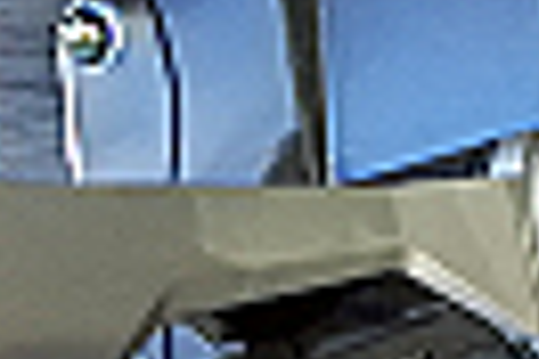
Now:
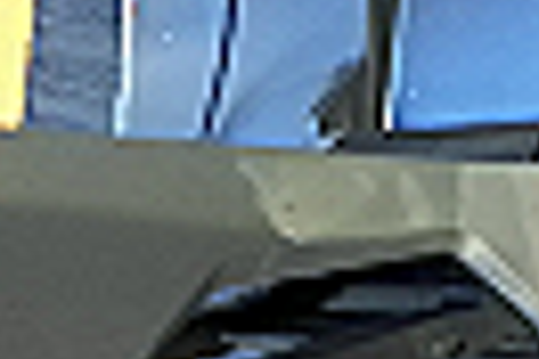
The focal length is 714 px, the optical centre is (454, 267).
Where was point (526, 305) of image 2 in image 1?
[486, 312]
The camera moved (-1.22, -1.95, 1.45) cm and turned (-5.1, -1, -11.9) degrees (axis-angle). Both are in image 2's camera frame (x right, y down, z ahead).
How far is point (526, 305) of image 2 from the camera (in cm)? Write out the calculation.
Same point in image 1: (486, 312)
Lens distortion: small
With the camera's turn undone = (486, 312) rotated by (5.1, 1, 11.9) degrees = (495, 256)
Parallax in y = 256 - 305 = -49 px
Pixels from centre = 256 - 267 = -11 px
Depth = (focal length * move down - pixels from centre * move ahead) / parallax = (714 * (-1.95) - (-11) * 1.45) / (-49) = (-1392.3 - (-15.95)) / (-49) = -1376.35 / (-49) = 28.1 cm
